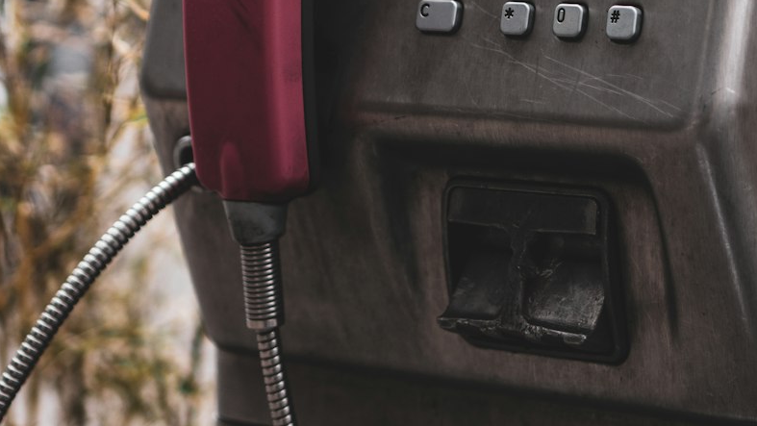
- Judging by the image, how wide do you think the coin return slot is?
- Approx. 2.9 inches
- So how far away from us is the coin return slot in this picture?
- Approx. 37.5 inches
